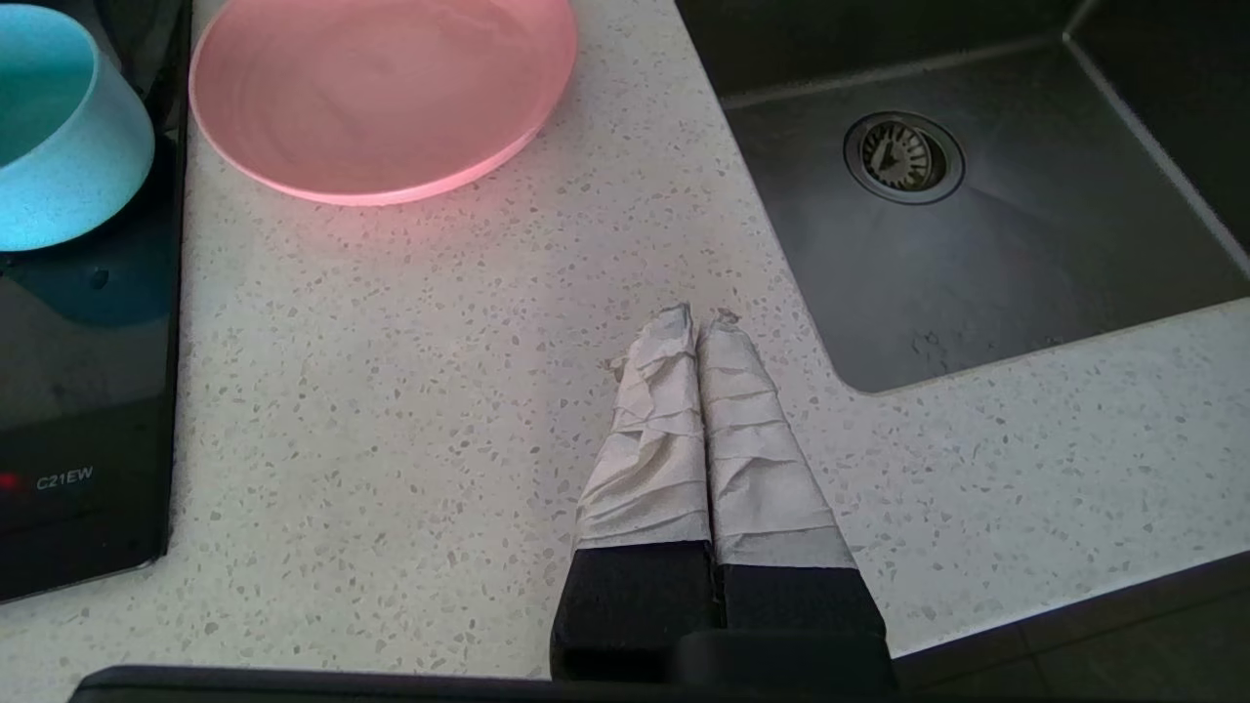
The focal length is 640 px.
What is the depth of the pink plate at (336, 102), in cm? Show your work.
Real span ≈ 18.6 cm
Opposite edges: (190, 102), (556, 102)
Span in the image = 556 - 190 = 366 px
Distance = focal length * real span / span in the image = 640 * 18.6 / 366 = 32.5 cm
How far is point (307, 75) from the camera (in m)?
0.361
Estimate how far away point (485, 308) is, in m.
0.300
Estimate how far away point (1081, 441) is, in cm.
27.3
